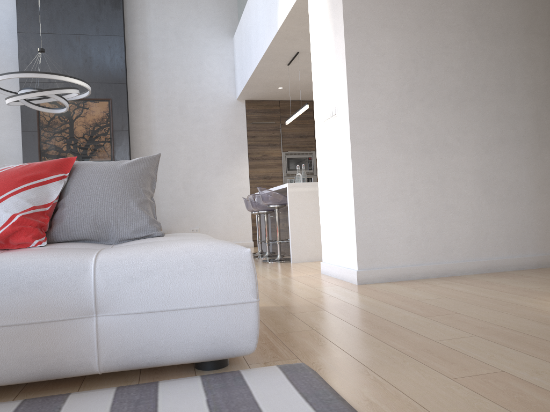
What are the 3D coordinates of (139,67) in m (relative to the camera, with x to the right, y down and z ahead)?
(-2.18, -2.24, 7.69)

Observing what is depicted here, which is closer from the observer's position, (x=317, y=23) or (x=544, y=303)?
(x=544, y=303)

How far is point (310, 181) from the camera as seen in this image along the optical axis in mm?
8293

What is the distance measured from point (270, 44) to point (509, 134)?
295 cm

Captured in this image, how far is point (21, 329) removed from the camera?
1379 millimetres

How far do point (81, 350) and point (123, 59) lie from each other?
6726 millimetres

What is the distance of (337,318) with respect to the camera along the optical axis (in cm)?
228

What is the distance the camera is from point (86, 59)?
7.20 metres

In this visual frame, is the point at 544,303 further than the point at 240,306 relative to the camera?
Yes

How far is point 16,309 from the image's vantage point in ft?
4.52

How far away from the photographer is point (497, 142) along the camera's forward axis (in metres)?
3.60

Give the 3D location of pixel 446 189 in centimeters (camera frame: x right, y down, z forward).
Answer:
(125, -12, 349)

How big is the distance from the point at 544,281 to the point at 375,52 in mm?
1904

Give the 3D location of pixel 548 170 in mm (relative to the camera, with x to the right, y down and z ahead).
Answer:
(2126, -278, 3701)

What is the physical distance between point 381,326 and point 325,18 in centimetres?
257

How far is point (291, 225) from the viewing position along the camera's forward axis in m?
5.04

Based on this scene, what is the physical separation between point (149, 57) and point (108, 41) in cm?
68

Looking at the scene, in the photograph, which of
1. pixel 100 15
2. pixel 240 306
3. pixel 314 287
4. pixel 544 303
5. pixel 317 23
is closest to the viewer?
pixel 240 306

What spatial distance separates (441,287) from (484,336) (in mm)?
1200

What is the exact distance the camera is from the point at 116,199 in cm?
211

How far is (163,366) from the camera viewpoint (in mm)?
1670

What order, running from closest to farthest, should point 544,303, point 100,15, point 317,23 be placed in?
1. point 544,303
2. point 317,23
3. point 100,15

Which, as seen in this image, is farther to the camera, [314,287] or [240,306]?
[314,287]
